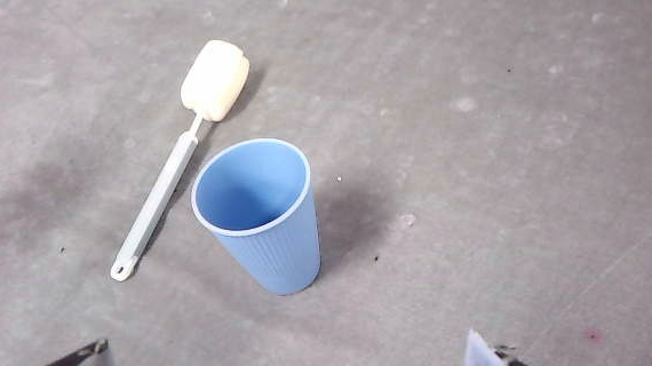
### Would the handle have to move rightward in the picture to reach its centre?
yes

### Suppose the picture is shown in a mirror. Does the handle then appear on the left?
no

